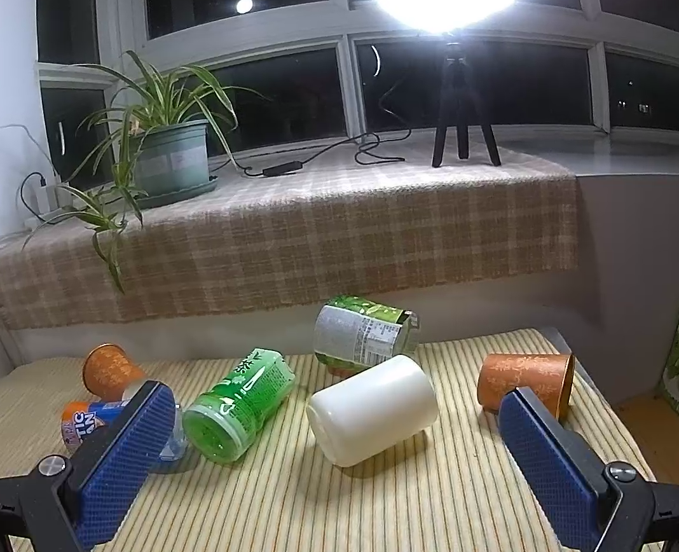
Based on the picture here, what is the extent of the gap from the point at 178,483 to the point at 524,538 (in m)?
0.297

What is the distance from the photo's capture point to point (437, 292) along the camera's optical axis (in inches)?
18.96

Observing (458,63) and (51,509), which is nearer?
(51,509)

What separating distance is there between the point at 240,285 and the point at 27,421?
0.357 meters

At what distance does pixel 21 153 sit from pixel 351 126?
902mm

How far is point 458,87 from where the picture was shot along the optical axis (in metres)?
0.480

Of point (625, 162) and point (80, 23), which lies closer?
point (625, 162)

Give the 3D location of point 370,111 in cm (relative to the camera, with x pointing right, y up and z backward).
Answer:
(9.5, 49.9, -111.5)

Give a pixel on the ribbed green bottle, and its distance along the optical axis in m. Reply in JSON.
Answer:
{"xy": [240, 407], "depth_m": 0.326}

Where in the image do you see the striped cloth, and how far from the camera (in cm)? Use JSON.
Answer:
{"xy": [332, 547], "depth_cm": 24.0}

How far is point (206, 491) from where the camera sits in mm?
295

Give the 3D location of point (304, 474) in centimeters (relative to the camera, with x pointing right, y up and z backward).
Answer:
(-3.0, -17.4, -31.1)

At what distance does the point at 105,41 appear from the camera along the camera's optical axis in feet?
2.952

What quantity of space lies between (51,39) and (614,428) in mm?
1444

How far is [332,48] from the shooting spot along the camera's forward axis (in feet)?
3.381

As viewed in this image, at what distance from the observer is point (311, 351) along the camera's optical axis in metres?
0.509

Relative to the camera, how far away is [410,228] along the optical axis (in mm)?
445

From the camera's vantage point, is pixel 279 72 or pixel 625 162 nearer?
pixel 625 162

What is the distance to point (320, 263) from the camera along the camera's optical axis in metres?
0.460
